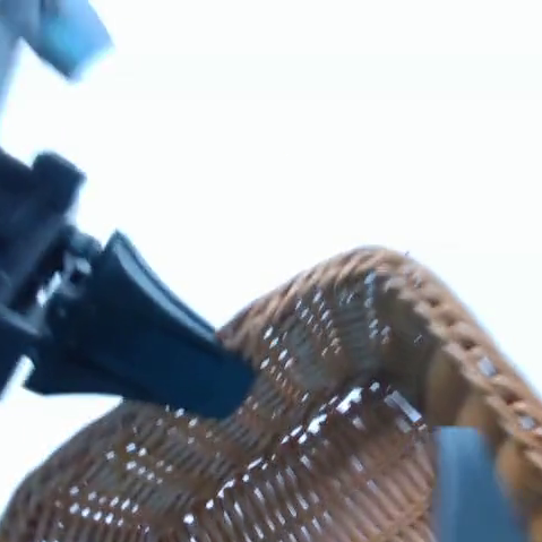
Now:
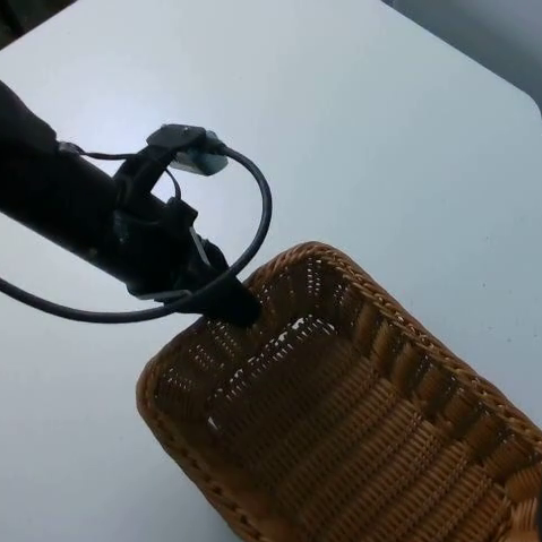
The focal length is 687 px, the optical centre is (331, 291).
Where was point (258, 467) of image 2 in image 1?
out of view
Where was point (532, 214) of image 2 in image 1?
out of view
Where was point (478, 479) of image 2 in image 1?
out of view
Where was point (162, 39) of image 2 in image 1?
out of view
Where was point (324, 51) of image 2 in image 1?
out of view
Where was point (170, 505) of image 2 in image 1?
out of view
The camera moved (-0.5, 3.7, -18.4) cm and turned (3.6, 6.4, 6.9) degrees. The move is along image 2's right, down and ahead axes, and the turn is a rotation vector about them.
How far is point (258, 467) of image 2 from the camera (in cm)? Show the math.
Match in image 1: out of view, so can't triangulate
Depth ≈ 53.7 cm
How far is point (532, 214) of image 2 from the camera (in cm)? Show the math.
Match in image 1: out of view, so can't triangulate
Depth ≈ 64.4 cm
